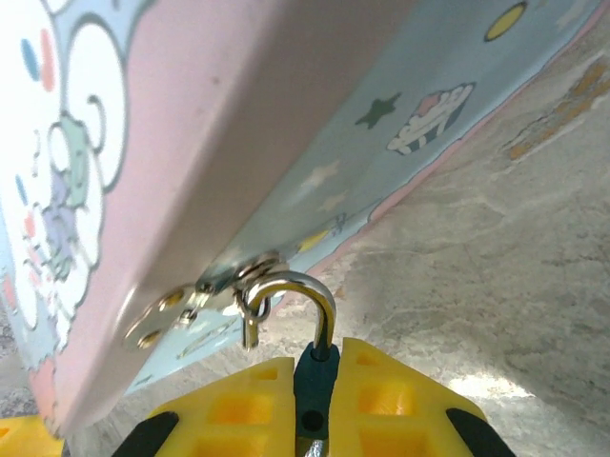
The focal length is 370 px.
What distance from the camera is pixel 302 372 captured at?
78mm

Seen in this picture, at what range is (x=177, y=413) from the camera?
0.063 metres

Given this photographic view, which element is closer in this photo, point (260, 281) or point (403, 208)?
point (260, 281)

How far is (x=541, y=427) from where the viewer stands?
8.8 cm

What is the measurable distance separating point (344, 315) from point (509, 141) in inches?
2.84

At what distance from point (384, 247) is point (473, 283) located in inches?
1.03

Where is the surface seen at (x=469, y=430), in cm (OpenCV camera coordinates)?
(2.5, 3.1, 5.7)

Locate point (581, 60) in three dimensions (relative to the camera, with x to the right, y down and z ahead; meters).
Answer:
(0.053, -0.032, 0.071)

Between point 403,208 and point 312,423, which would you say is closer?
point 312,423

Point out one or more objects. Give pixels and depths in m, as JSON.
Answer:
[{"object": "tiny blue padlock", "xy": [315, 379], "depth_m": 0.076}, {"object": "silvery shackle", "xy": [303, 286], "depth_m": 0.081}]

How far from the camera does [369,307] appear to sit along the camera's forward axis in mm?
116

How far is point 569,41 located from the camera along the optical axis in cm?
7.0

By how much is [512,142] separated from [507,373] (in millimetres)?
56

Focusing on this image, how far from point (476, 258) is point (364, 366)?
0.038 meters

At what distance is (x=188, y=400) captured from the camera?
0.223ft

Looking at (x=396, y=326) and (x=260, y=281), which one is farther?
(x=396, y=326)

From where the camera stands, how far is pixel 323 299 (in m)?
0.083

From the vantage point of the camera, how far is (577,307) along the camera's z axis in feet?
0.258
